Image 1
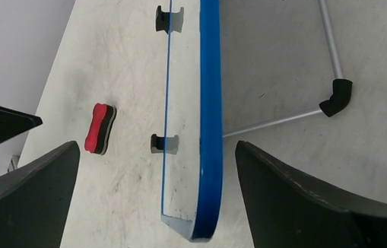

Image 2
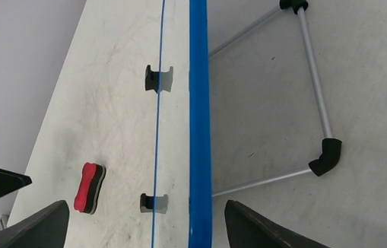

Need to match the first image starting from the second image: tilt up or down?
down

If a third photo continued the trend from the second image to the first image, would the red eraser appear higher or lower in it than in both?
higher

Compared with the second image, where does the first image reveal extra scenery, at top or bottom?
bottom

